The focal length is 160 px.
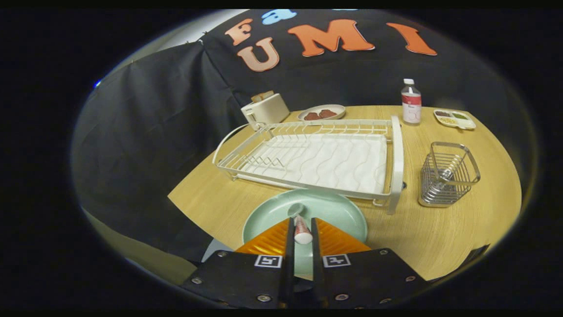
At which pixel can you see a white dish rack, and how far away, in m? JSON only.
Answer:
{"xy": [317, 159], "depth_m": 0.384}

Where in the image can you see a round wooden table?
(449, 228)

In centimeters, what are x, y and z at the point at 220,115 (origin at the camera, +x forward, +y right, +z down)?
(107.7, -45.0, -35.6)

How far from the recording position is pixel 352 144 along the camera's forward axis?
38.1 cm

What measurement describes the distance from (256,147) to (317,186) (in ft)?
1.160

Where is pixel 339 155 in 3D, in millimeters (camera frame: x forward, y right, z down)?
(366, 139, -9)

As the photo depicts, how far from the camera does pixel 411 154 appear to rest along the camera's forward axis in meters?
0.274

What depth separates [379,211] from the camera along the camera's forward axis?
21.0 centimetres

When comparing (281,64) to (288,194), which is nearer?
(288,194)

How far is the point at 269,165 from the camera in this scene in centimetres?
43.8

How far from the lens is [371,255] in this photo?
62 millimetres

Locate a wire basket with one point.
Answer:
(447,174)

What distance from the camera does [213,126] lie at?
1.095 m

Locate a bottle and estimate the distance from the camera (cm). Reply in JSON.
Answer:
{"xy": [410, 102], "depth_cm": 30.7}

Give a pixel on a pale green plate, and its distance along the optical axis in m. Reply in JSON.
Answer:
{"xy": [331, 210], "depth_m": 0.237}

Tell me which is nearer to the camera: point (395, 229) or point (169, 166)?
point (395, 229)

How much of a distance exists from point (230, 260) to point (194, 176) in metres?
0.610

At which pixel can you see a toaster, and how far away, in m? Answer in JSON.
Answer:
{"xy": [265, 110], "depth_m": 0.625}

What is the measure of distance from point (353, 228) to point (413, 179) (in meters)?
0.164

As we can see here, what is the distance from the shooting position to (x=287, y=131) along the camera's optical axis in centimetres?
60.3

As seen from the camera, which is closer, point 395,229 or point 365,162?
point 395,229

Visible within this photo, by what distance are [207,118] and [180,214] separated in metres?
0.794

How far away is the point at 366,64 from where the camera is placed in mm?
534
